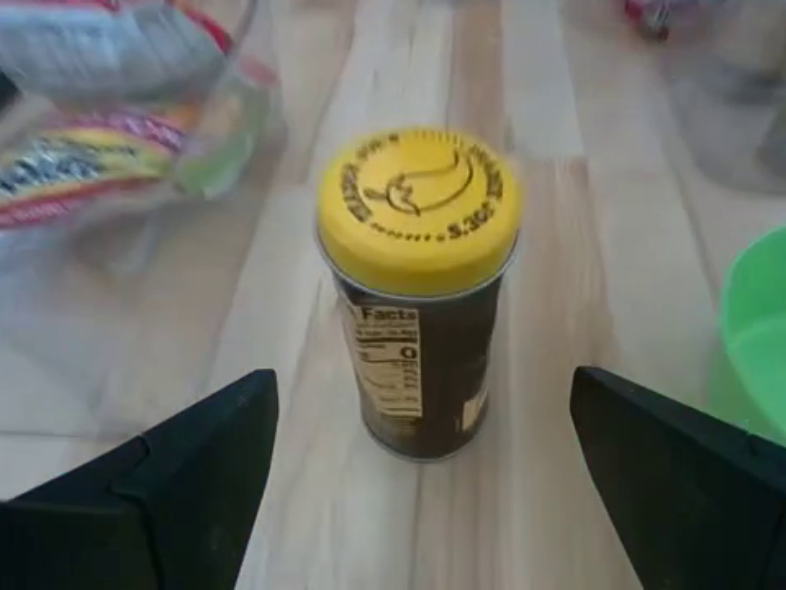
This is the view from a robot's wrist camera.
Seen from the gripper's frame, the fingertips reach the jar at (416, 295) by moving 0.3 centimetres to the left, 1.7 centimetres up and 1.4 centimetres forward.
